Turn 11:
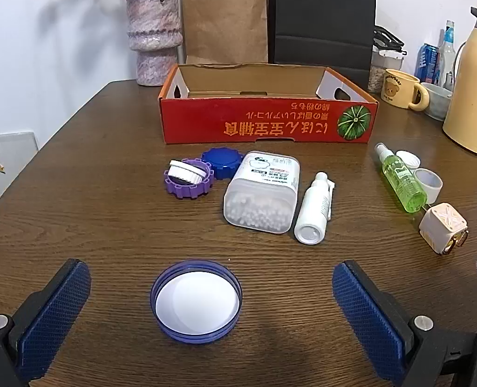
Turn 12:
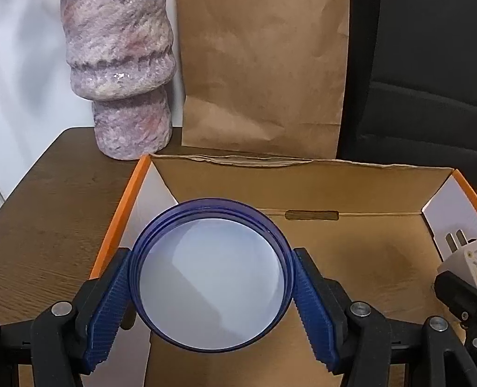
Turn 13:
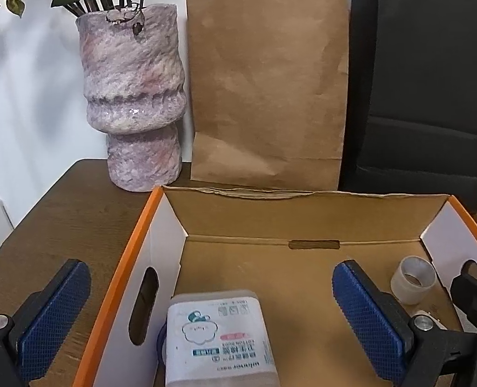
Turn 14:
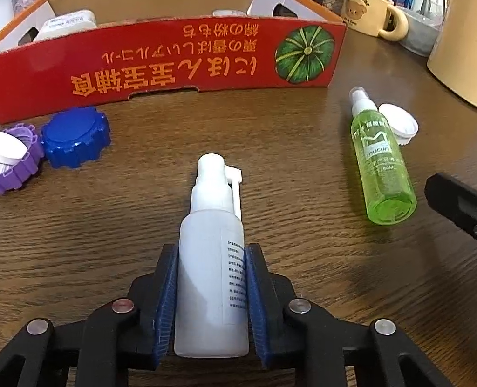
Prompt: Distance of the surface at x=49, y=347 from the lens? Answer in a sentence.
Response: In this image, the depth of the surface at x=49, y=347 is roughly 0.054 m.

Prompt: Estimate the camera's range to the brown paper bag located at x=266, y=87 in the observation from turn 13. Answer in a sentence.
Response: The brown paper bag located at x=266, y=87 in the observation from turn 13 is at a depth of 0.325 m.

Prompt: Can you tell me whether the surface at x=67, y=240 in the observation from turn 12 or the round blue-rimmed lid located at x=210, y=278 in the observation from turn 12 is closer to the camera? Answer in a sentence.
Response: Checking the surface at x=67, y=240 in the observation from turn 12 against the round blue-rimmed lid located at x=210, y=278 in the observation from turn 12, the one with less depth is the round blue-rimmed lid located at x=210, y=278 in the observation from turn 12.

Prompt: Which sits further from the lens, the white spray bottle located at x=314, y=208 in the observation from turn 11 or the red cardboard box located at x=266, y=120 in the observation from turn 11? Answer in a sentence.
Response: Of the two, the red cardboard box located at x=266, y=120 in the observation from turn 11 and the white spray bottle located at x=314, y=208 in the observation from turn 11, the farther is the red cardboard box.

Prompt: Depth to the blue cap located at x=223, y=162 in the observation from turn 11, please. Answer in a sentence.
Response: In camera coordinates, the blue cap located at x=223, y=162 in the observation from turn 11 has a depth of 0.333 m.

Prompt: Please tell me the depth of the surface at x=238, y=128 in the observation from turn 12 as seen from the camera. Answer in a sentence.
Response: The surface at x=238, y=128 in the observation from turn 12 has a depth from the camera of 0.347 m.

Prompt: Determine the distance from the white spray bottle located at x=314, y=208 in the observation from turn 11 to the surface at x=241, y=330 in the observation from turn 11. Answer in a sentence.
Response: distance from the white spray bottle located at x=314, y=208 in the observation from turn 11 to the surface at x=241, y=330 in the observation from turn 11 is roughly 0.125 m

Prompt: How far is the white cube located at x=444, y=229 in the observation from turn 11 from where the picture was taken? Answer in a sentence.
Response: From the look of it, the white cube located at x=444, y=229 in the observation from turn 11 is 0.232 m from the camera.

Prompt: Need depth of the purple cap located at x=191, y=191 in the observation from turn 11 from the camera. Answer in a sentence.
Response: The range from the camera to the purple cap located at x=191, y=191 in the observation from turn 11 is 0.291 m.

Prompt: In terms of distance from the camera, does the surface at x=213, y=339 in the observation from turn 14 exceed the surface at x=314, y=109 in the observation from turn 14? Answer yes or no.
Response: no

